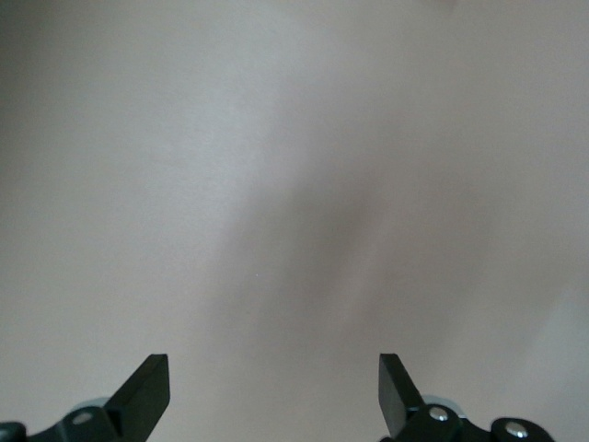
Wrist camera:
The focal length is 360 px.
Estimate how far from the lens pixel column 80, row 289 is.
About 15.7 inches.

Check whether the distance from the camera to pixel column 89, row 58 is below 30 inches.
Yes.

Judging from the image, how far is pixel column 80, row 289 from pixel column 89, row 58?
About 9.8 inches.

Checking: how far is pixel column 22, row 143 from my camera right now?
About 14.6 inches.

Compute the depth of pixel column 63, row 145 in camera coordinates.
About 14.7 inches.

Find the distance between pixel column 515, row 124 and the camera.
About 16.4 inches.

